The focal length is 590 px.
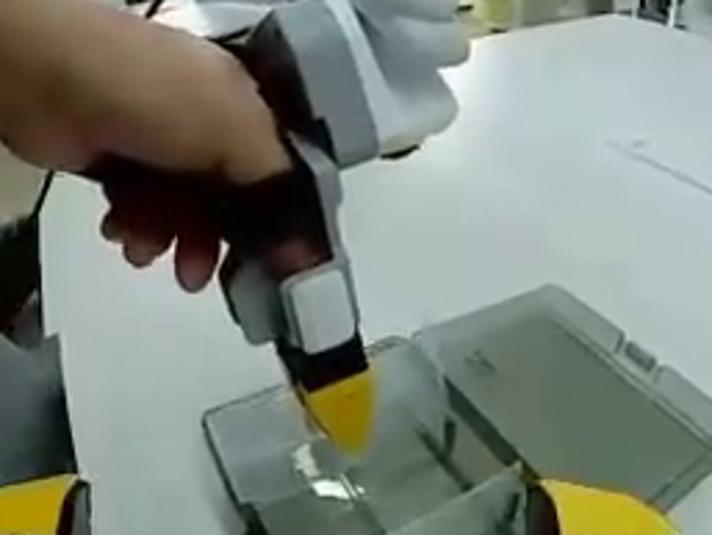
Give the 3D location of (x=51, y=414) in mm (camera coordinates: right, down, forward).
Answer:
(-205, 105, 352)

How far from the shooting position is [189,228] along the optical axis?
215 millimetres

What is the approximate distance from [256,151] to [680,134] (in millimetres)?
601

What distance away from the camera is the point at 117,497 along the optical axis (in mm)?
287

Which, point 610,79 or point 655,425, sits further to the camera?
point 610,79

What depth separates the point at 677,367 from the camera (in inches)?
12.80

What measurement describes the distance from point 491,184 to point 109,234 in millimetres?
404

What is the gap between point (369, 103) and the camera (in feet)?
0.64

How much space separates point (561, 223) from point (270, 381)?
0.28 m

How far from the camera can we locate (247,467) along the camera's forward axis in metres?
0.30

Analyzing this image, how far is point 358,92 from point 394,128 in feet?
0.06

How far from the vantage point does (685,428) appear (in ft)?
0.88

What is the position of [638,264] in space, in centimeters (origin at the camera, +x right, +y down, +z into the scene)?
(22.0, 0.1, 41.5)

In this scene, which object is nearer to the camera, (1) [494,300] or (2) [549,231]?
(1) [494,300]

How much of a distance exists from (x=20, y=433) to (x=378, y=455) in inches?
8.80

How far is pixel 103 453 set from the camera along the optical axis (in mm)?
314

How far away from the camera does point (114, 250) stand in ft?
1.68

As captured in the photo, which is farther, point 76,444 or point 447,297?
point 447,297

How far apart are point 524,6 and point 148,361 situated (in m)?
3.95

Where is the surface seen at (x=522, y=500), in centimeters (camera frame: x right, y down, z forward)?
(7.9, 10.8, 24.8)

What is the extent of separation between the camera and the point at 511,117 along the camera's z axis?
0.67 metres

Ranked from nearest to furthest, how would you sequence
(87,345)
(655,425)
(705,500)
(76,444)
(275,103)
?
(275,103)
(705,500)
(655,425)
(76,444)
(87,345)

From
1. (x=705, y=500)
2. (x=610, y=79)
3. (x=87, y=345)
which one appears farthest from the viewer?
(x=610, y=79)
